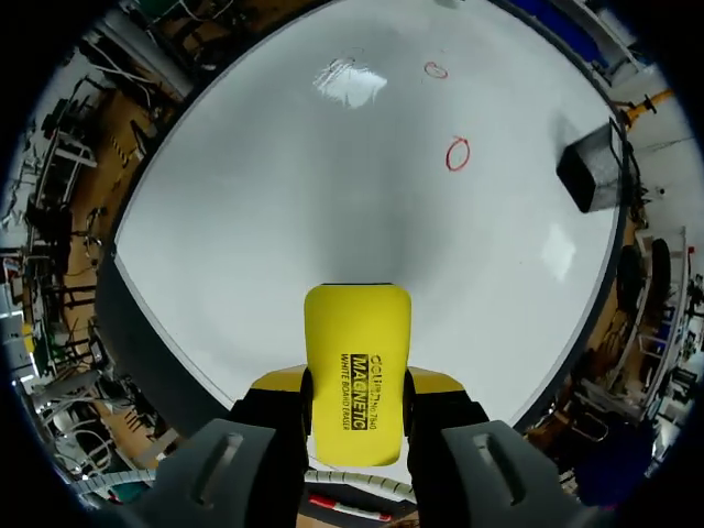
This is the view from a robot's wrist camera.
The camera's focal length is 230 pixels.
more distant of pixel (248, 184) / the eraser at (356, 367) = pixel (248, 184)
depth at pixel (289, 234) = 19.4 cm
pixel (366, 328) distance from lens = 10.0 cm
